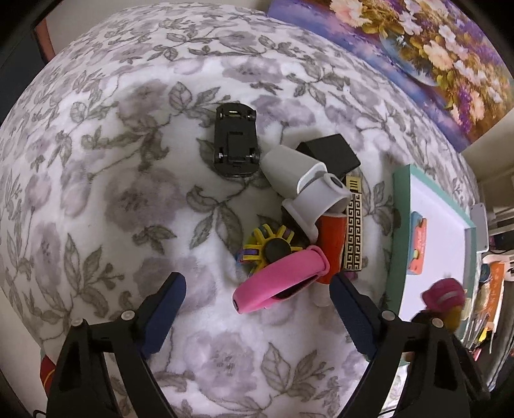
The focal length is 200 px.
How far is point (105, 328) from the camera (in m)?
0.05
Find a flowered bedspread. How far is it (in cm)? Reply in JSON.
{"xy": [115, 198], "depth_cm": 13.6}
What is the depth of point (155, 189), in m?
0.14
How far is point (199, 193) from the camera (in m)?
0.15
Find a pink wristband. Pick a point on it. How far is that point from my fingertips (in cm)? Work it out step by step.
Where the fingertips would meet: pixel (255, 272), depth ~ 13.1 cm
Pink wristband: pixel (298, 269), depth ~ 10.3 cm
Ahead = object depth - fingertip depth = 10.3 - 13.1 = -2.8 cm
Right of the fingertips ~ 2.3 cm
Down from the fingertips ~ -0.9 cm
Total distance = sqrt(ahead**2 + right**2 + down**2) = sqrt((-2.8)**2 + 2.3**2 + (-0.9)**2) = 3.7 cm
